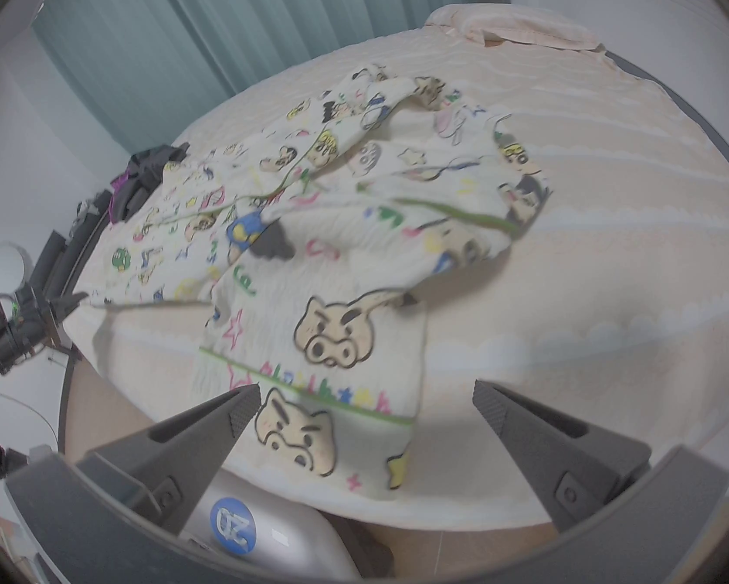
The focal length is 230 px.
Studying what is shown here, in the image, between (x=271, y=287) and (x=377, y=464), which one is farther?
(x=271, y=287)

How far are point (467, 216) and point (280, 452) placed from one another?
16.3cm

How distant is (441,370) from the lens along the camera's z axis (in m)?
0.101

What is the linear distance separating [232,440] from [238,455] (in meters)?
0.072

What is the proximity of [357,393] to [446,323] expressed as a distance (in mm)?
55

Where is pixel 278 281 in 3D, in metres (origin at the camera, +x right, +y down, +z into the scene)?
(-0.056, -0.006, 0.142)

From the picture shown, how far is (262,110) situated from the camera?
424 millimetres

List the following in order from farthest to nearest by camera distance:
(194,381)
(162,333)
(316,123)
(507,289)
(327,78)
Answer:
(327,78), (316,123), (162,333), (194,381), (507,289)

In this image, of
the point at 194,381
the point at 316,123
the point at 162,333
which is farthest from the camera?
the point at 316,123

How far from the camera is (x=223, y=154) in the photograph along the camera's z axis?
1.096 ft

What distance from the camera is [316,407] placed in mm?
106

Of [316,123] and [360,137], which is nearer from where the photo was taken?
[360,137]

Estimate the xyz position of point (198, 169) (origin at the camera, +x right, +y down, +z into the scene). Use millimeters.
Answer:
(-329, -235, 342)

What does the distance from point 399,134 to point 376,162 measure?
4.3 centimetres

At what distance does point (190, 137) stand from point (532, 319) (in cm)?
123.8

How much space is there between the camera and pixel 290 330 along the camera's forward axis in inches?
4.94

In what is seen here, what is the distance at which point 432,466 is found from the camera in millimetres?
86

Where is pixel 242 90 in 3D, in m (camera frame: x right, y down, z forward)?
(-0.850, -1.387, 1.087)

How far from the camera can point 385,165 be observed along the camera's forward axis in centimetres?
17.4

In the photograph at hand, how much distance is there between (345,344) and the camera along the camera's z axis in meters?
0.115

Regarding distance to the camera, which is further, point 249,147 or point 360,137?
point 249,147

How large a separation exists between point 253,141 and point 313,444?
408 mm

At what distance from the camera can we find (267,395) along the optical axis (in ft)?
0.380
